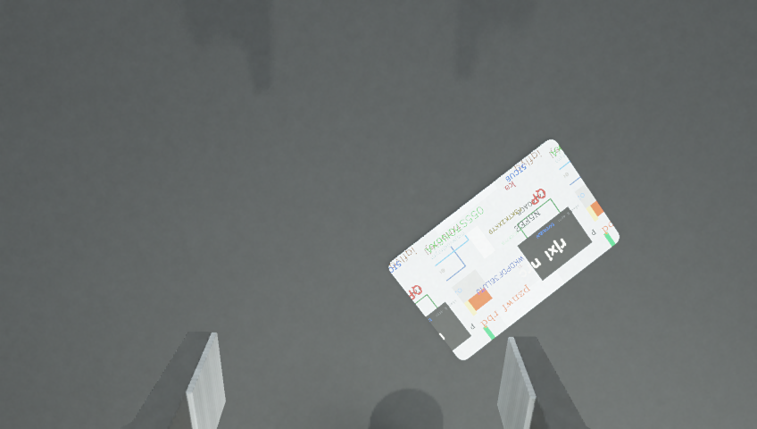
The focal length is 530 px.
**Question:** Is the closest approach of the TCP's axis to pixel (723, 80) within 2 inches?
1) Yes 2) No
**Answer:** 2

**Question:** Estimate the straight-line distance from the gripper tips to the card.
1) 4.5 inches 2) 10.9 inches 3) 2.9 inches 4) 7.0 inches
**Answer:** 1

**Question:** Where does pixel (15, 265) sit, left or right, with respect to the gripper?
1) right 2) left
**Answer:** 2

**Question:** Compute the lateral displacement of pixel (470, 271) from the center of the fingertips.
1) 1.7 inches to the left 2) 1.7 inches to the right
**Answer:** 2

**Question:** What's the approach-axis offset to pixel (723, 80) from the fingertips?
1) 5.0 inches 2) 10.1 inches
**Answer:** 1

